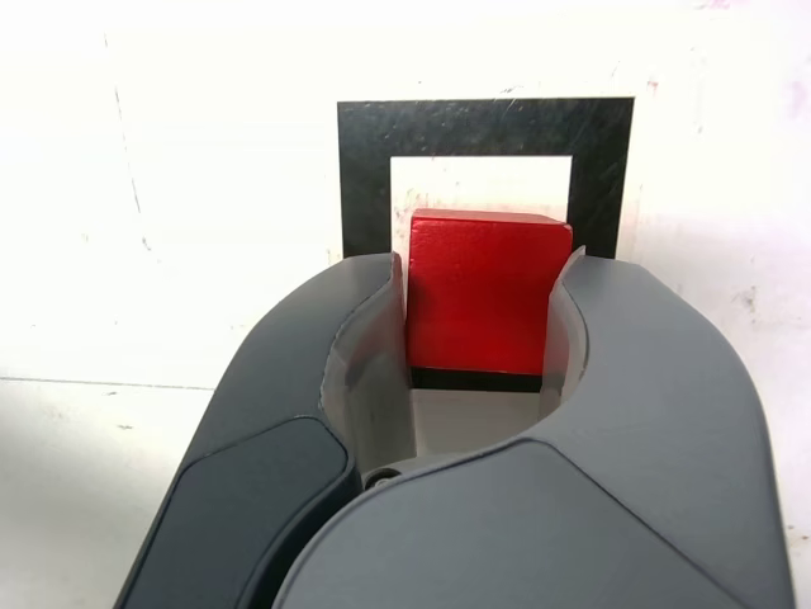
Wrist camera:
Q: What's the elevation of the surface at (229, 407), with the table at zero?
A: ~109 millimeters.
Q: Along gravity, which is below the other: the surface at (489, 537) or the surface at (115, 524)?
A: The surface at (115, 524).
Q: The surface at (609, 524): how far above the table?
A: ~131 millimeters.
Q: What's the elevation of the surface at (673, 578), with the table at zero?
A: ~136 millimeters.
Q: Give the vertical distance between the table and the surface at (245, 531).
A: ~129 millimeters.
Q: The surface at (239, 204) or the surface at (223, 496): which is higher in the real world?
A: The surface at (223, 496).
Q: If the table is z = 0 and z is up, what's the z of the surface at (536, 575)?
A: ~136 millimeters.
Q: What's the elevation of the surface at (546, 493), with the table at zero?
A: ~127 millimeters.
